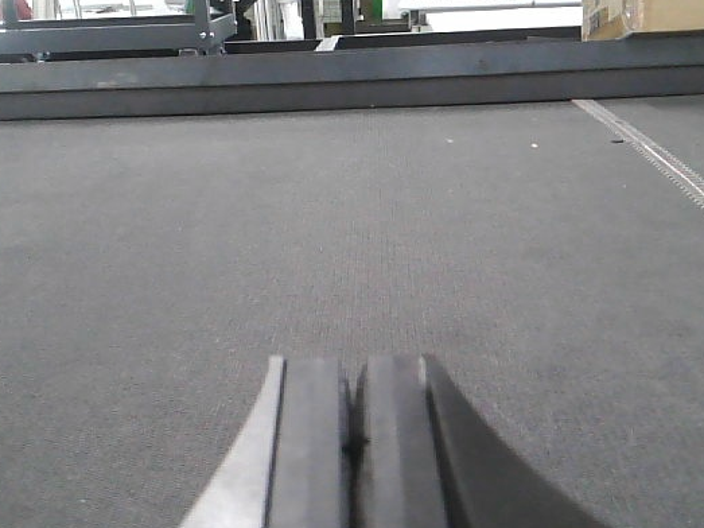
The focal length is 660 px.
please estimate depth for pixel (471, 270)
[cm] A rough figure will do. 47 centimetres
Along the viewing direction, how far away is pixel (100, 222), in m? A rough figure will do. 0.59 metres
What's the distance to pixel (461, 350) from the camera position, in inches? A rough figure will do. 15 inches
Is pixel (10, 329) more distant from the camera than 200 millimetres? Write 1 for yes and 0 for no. 1
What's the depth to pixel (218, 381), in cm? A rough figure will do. 37 centimetres
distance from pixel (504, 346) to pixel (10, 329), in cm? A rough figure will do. 31 centimetres
